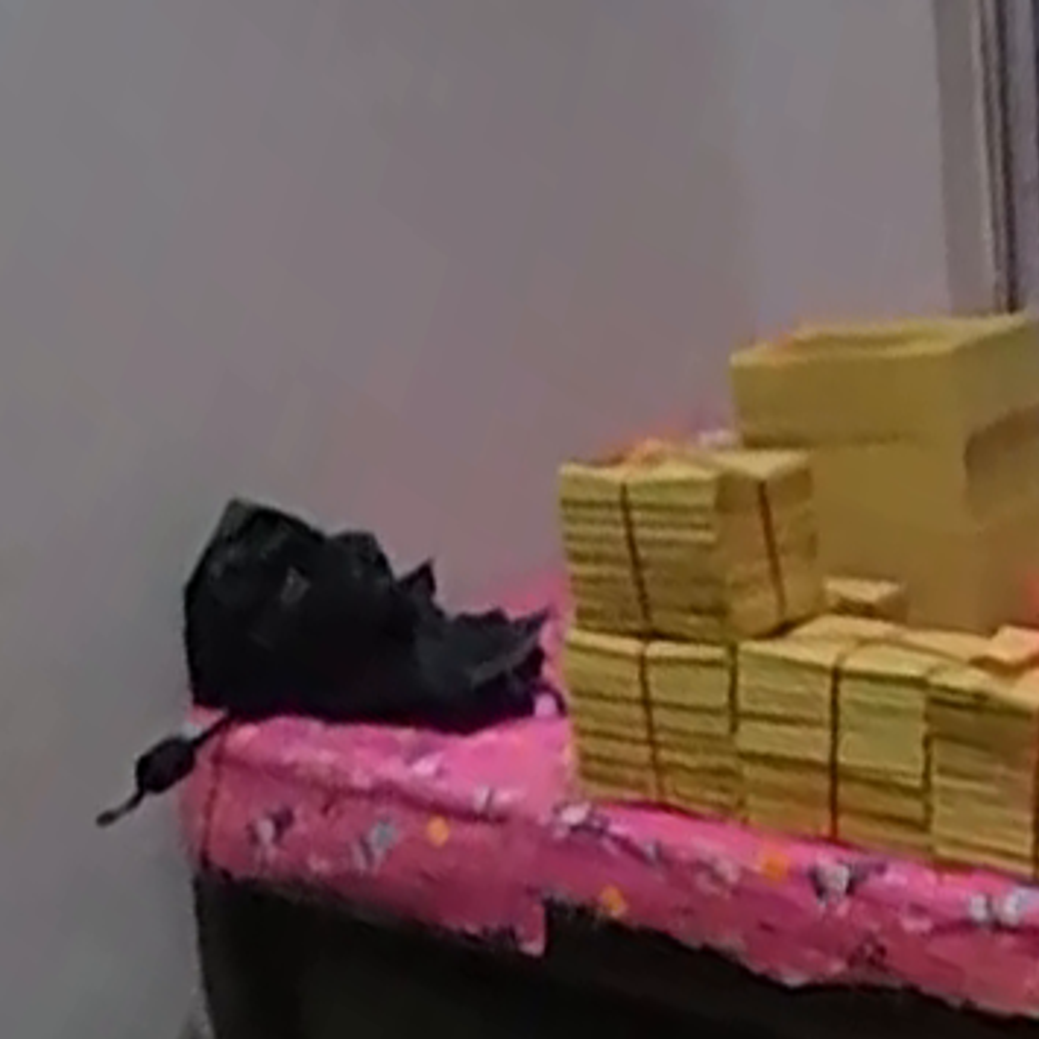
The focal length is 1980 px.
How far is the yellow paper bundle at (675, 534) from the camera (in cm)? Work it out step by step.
Edges: (563, 547), (819, 547)
Physical size ~ 19.1 cm
Size in pixels = 819 - 563 = 256 px
Distance from the camera = focal length * physical size / size in pixels = 1980 * 19.1 / 256 = 147.7 cm
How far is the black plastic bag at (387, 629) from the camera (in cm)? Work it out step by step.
Edges: (183, 598), (547, 622)
Physical size ~ 33.7 cm
Size in pixels = sqrt((547 - 183)**2 + (622 - 598)**2) = 365 px
Distance from the camera = focal length * physical size / size in pixels = 1980 * 33.7 / 365 = 182.8 cm
